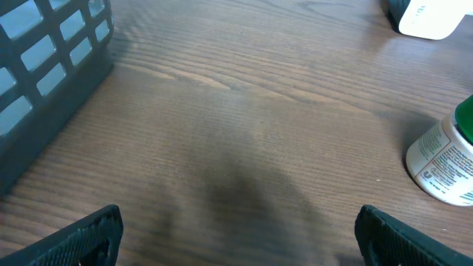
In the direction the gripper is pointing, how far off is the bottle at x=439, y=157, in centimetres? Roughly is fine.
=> It's 9 cm.
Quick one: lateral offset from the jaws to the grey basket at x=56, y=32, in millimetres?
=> Estimate: 121 mm to the left.
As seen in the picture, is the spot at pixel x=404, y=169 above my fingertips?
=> Yes.
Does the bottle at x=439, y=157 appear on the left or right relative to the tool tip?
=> right
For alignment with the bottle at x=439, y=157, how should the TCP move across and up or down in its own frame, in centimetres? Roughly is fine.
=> You'd move 16 cm to the right and 3 cm down.
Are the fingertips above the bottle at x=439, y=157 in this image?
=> No.
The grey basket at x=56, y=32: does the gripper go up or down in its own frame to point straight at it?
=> Move up.
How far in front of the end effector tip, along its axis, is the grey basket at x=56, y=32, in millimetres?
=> The grey basket at x=56, y=32: 101 mm.
